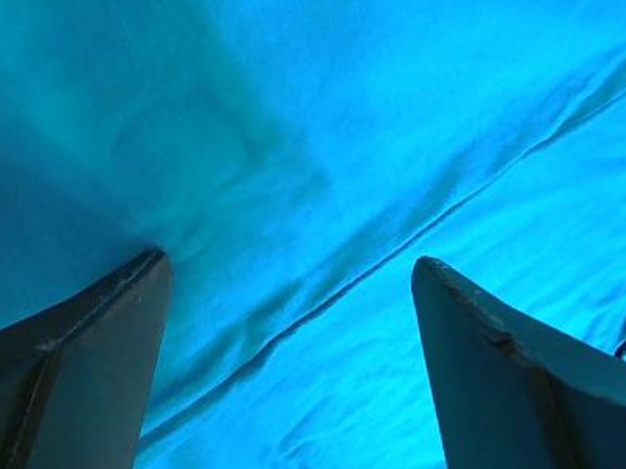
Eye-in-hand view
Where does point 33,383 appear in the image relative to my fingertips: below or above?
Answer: below
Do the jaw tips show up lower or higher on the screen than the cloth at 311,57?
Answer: lower
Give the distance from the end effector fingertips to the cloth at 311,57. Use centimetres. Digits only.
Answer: 5.2
